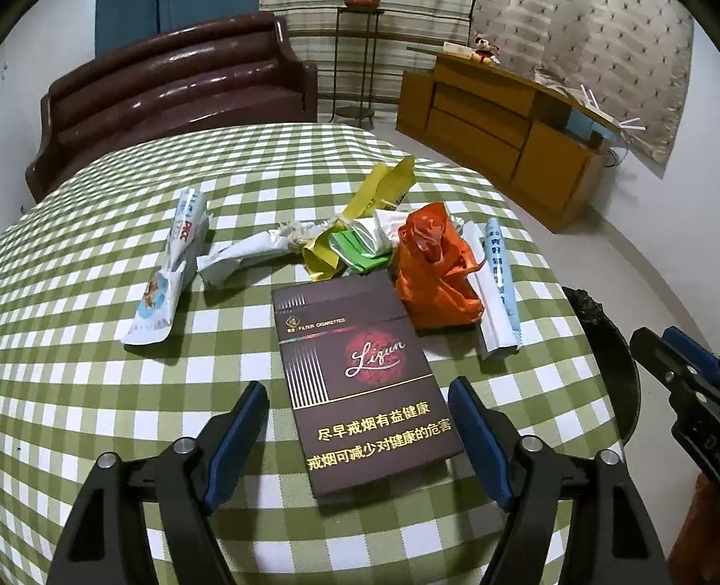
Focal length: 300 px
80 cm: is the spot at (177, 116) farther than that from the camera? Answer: Yes.
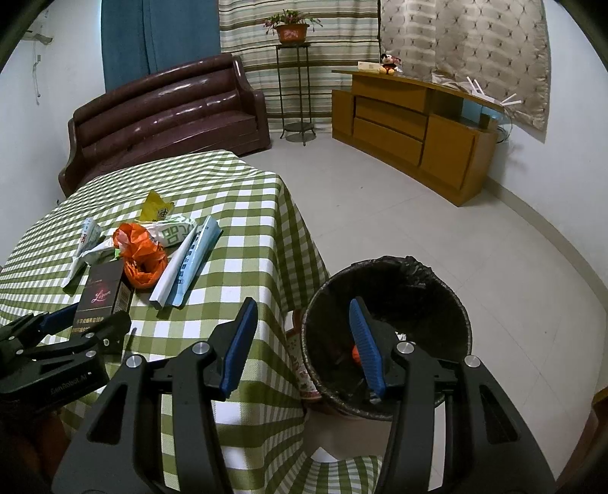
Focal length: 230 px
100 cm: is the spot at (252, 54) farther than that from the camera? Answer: Yes.
